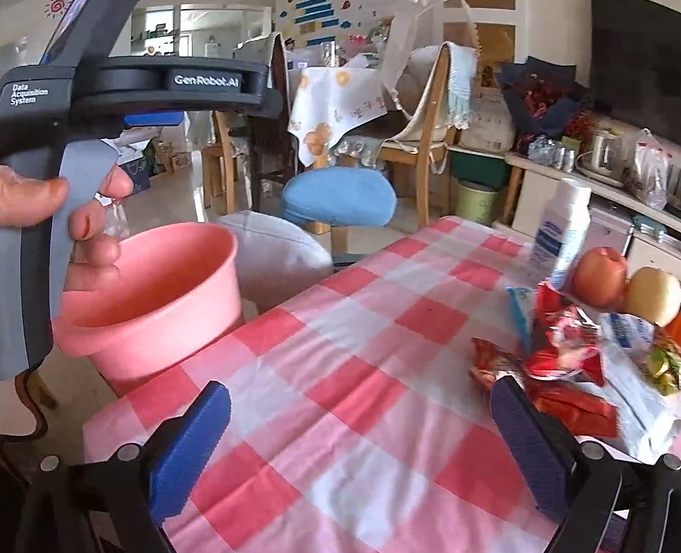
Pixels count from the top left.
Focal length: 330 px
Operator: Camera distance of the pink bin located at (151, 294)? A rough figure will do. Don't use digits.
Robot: thirty-eight centimetres
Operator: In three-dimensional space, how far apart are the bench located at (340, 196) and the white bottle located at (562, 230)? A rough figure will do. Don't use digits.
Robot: fifty centimetres
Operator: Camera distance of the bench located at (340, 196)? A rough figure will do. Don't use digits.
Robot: seventy-one centimetres
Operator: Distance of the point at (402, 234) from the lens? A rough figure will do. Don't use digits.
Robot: one hundred fifty-five centimetres
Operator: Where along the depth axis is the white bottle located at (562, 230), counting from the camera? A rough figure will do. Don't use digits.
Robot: thirty centimetres
